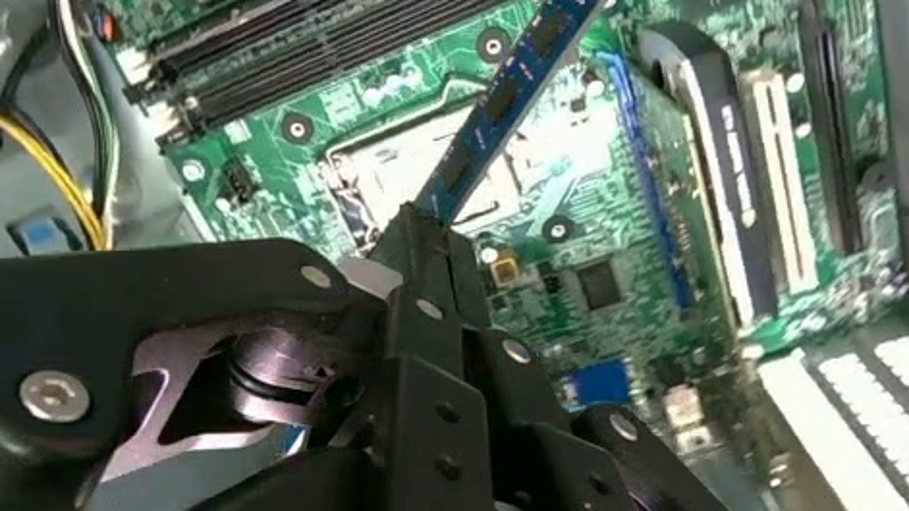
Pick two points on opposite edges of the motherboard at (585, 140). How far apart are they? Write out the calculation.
True size ~ 26.1 cm
Edge pixels: (159, 140), (886, 140)
Size in pixels = 886 - 159 = 727 px
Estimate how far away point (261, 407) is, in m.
0.112
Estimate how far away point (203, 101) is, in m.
0.271
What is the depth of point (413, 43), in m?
0.262
